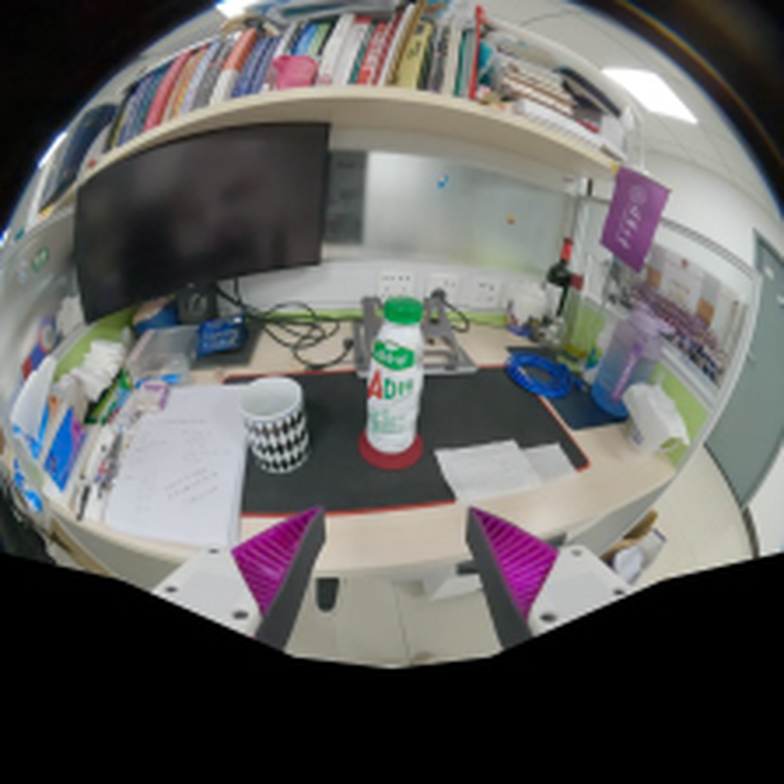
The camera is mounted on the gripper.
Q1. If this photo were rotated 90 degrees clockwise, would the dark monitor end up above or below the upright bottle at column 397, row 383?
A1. above

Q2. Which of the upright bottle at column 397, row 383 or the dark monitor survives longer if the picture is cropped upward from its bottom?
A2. the dark monitor

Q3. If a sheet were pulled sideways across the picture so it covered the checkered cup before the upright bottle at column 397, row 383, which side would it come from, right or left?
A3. left

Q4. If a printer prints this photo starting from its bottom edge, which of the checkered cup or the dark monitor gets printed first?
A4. the checkered cup

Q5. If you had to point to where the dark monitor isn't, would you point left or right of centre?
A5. right

